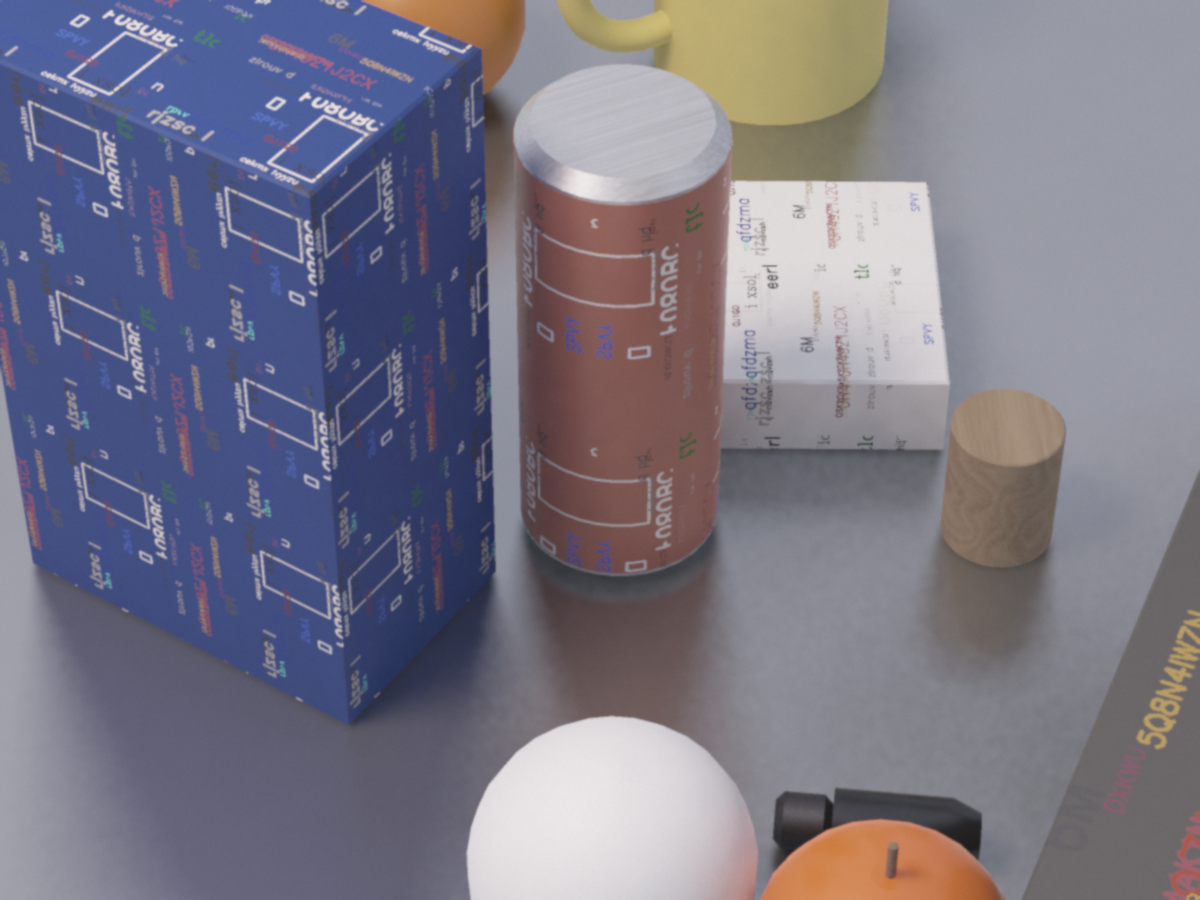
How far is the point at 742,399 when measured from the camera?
883mm

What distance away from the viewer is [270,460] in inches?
30.37

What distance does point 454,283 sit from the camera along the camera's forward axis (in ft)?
2.549

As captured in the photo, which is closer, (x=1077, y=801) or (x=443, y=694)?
(x=1077, y=801)

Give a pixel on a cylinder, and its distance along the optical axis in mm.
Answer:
[1002,477], 840 mm

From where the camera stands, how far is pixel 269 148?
71.6cm

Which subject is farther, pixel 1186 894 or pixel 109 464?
pixel 109 464

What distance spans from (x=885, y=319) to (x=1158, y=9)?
8.27 inches

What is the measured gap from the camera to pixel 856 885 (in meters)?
0.714

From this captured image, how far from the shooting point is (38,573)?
0.861 meters

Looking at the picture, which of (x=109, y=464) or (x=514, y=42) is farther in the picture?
(x=514, y=42)

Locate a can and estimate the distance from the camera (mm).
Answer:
(621, 315), 793 mm

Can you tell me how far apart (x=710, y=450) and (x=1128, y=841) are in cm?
20.7

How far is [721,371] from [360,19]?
5.62 inches

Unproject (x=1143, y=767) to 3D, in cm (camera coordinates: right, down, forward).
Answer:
(11.4, 6.7, 68.5)

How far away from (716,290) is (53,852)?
213 millimetres

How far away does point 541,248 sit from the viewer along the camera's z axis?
2.591ft

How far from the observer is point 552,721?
0.823m

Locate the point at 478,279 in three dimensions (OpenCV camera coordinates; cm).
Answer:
(-2.9, -4.1, 78.7)
